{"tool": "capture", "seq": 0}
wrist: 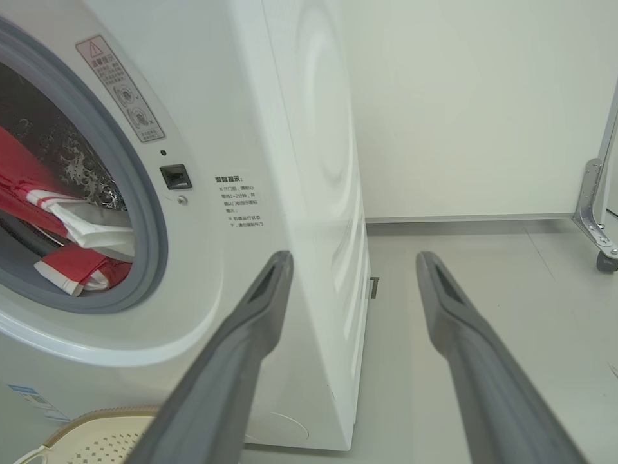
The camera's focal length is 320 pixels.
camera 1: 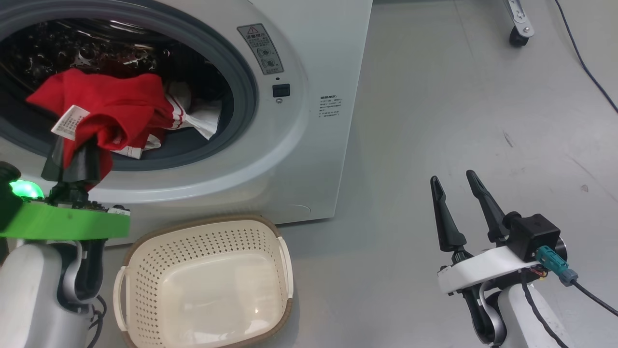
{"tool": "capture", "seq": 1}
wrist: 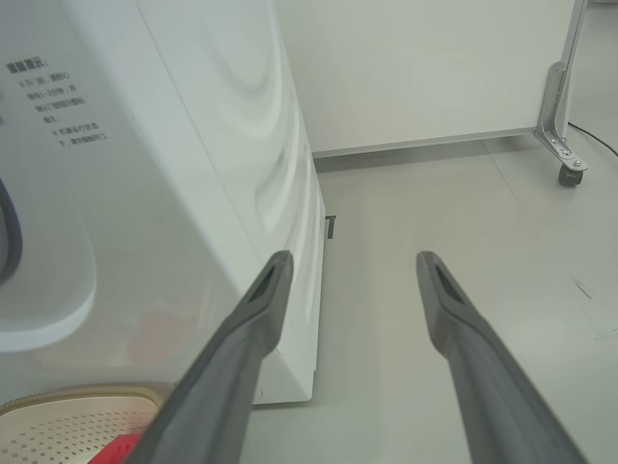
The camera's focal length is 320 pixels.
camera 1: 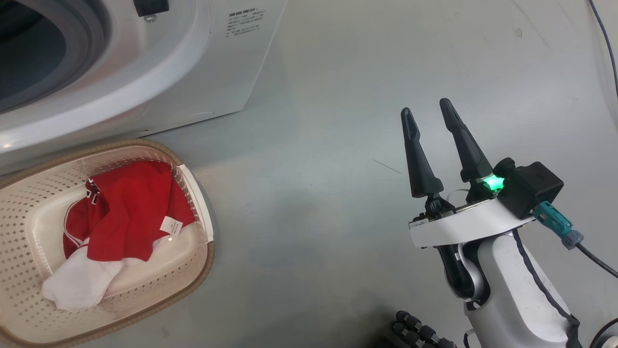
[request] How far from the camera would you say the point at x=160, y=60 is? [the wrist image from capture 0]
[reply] 215 mm
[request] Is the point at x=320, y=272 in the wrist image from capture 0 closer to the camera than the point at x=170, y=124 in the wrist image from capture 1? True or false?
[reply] false
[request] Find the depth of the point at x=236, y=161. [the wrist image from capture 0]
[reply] 241 mm
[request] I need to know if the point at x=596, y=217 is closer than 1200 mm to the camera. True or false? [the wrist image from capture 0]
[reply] true
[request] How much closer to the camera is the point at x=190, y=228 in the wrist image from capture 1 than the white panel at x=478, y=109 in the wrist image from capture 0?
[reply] 507 mm
